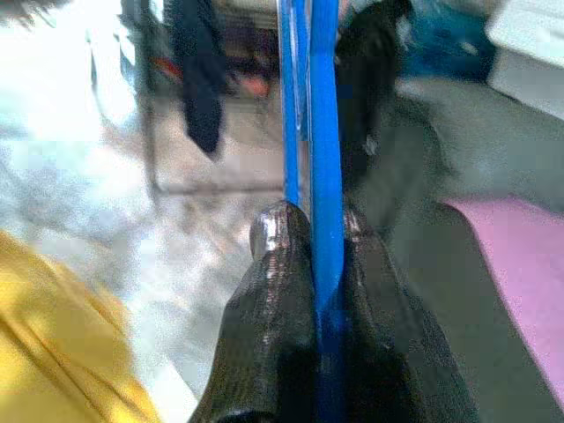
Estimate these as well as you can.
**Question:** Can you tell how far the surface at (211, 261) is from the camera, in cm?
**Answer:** Looks like 105.5 cm.

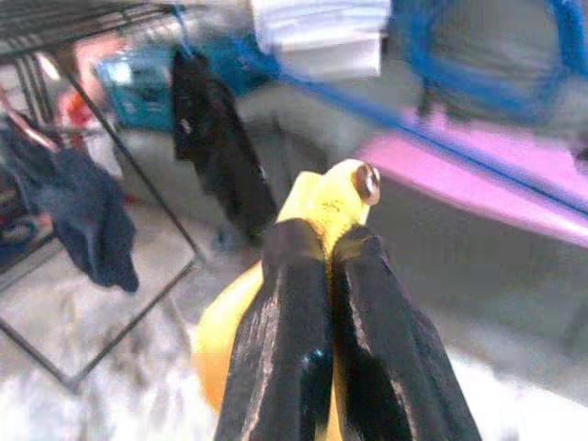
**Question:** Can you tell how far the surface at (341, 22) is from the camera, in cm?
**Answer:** Looks like 98.0 cm.

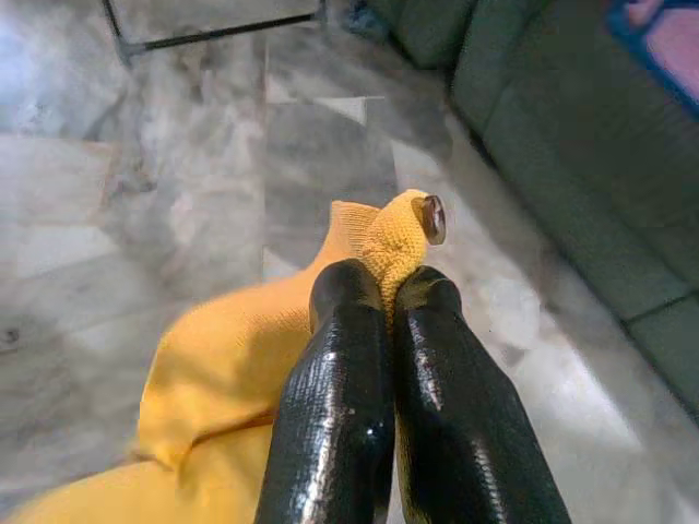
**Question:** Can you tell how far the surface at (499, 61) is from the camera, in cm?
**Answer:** Looks like 93.2 cm.

